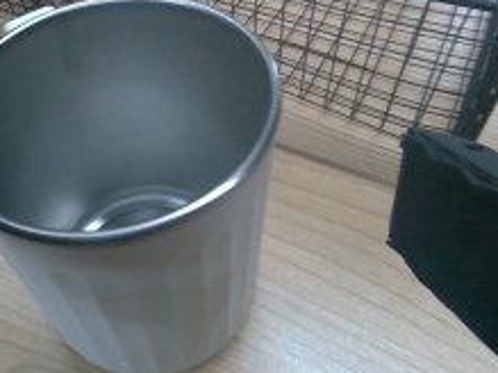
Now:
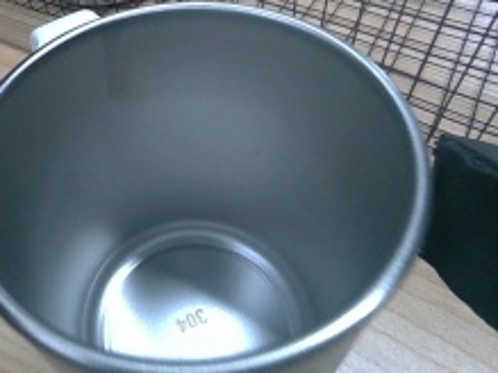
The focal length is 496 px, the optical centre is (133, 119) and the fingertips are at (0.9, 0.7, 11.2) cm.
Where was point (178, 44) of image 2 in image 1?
[116, 29]
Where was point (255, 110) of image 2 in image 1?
[183, 81]
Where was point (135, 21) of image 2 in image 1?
[82, 12]
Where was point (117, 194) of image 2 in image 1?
[76, 156]
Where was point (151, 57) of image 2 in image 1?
[95, 41]
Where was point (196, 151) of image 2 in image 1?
[139, 119]
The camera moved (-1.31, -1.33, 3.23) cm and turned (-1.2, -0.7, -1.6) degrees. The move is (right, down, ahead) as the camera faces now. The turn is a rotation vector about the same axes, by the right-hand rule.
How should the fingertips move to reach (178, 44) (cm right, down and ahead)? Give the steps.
Match in image 1: (116, 29)
Lens distortion: small
Corrected for the turn = (116, 29) rotated by (1.2, 0.7, 1.6) degrees = (125, 18)
Disparity in x = 125 − 178 = -53 px
Pixels from centre = 125 − 133 = -8 px
Depth = (focal length × move right − pixels from centre × move ahead) / disparity = (496 × (-1.31) − (-8) × 3.23) / (-53) = (-649.76 − (-25.84)) / (-53) = -623.92 / (-53) = 11.8 cm
Right of the camera = (x − centre x) × depth / focal length = (178 − 133) × 11.8 / 496 = 1.1 cm
Down from the camera = (y − centre y) × depth / focal length = (44 − 119) × 11.8 / 496 = -1.8 cm
Offset = (right, down, depth) − fingertips = (1.1, -1.8, 11.8) − (0.9, 0.7, 11.2) = (0.2, -2.5, 0.6) cm
Would closing now pinch that exact spot? no
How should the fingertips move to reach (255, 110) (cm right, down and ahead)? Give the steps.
Match in image 1: (183, 81)
Lens distortion: small
Corrected for the turn = (183, 81) rotated by (1.2, 0.7, 1.6) degrees = (190, 72)
Disparity in x = 190 − 255 = -65 px
Pixels from centre = 190 − 133 = 57 px
Depth = (focal length × move right − pixels from centre × move ahead) / disparity = (496 × (-1.31) − 57 × 3.23) / (-65) = (-649.76 − 184.11) / (-65) = -833.87 / (-65) = 12.8 cm
Right of the camera = (x − centre x) × depth / focal length = (255 − 133) × 12.8 / 496 = 3.1 cm
Down from the camera = (y − centre y) × depth / focal length = (110 − 119) × 12.8 / 496 = -0.2 cm
Offset = (right, down, depth) − fingertips = (3.1, -0.2, 12.8) − (0.9, 0.7, 11.2) = (2.2, -0.9, 1.6) cm
Would closing now pinch that exact spot? no
